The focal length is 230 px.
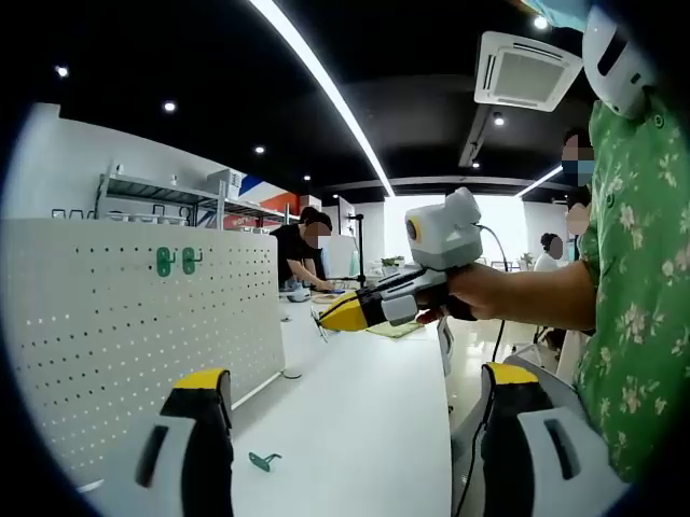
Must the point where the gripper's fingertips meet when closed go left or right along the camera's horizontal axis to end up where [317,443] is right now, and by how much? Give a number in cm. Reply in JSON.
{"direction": "left", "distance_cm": 5.7}

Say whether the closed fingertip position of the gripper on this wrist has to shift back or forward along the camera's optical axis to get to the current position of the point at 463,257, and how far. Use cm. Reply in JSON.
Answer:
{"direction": "forward", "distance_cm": 7.7}

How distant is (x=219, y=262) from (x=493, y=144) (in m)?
4.50

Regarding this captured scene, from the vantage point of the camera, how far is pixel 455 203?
0.20m

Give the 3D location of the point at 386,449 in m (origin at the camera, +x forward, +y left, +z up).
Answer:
(0.278, -0.056, -0.304)

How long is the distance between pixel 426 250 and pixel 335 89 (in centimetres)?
208.3

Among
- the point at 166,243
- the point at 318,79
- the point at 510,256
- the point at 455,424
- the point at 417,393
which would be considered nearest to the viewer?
the point at 166,243

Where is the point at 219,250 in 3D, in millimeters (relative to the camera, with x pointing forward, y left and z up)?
(377, 251, 26)

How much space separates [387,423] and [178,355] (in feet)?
1.28

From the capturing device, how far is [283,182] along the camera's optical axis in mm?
4527

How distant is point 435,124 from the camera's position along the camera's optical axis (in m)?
2.81

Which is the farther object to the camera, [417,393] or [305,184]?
[305,184]

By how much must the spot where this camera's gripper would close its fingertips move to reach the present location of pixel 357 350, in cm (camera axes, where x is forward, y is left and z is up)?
(60.1, -1.9, -23.9)

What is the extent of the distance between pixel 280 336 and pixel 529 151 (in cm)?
495.1

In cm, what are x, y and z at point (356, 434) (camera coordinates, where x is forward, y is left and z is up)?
(32.3, -0.7, -30.4)

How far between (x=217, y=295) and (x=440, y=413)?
49.2 centimetres

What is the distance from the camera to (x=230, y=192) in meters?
2.56

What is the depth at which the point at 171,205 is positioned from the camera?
6.994 feet

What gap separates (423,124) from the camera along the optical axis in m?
2.84

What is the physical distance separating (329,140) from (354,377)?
370.7 centimetres

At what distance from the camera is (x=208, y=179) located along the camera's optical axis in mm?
2511

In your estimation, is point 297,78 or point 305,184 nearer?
point 297,78

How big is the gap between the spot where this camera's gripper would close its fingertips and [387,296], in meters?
0.09

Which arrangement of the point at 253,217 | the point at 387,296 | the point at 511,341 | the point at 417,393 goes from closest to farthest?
the point at 387,296 < the point at 417,393 < the point at 511,341 < the point at 253,217

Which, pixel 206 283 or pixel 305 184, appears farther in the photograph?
pixel 305 184

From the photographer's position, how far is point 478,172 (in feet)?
13.75

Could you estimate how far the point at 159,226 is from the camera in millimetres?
247
